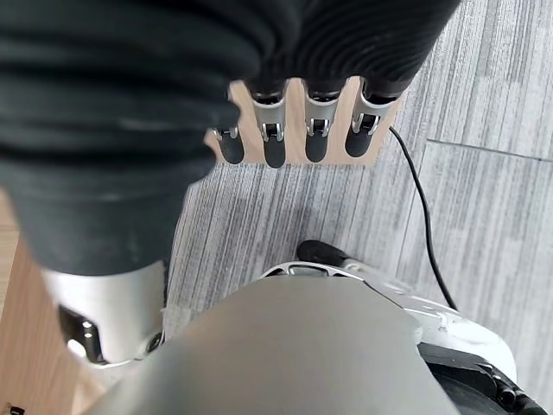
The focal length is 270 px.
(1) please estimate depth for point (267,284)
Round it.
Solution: 17 cm
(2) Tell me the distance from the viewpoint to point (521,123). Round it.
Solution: 50 cm
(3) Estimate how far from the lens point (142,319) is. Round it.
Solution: 9 cm
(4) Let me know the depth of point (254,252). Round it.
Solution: 56 cm
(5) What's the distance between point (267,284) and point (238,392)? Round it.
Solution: 8 cm
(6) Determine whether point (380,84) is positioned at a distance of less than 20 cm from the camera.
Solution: Yes
